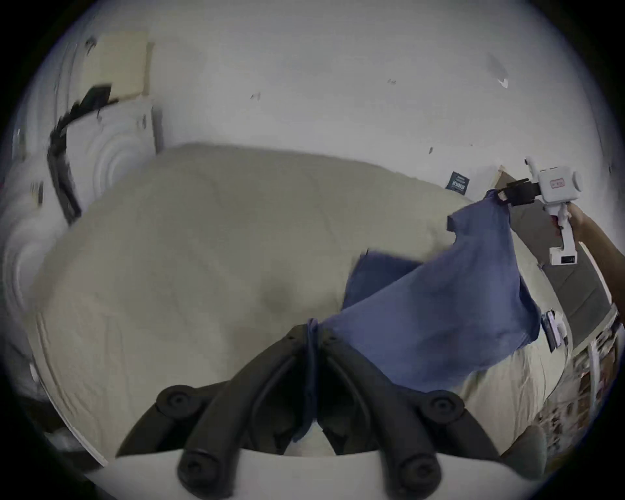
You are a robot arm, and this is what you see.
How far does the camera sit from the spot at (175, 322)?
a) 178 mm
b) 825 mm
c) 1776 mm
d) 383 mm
a)
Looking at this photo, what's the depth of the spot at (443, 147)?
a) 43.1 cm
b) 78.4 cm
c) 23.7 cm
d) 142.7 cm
b)
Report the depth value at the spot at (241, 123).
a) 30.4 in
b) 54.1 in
a)
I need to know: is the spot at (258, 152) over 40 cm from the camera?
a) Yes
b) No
a)
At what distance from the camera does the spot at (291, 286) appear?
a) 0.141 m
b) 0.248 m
b)
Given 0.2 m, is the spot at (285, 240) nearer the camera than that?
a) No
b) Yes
a)
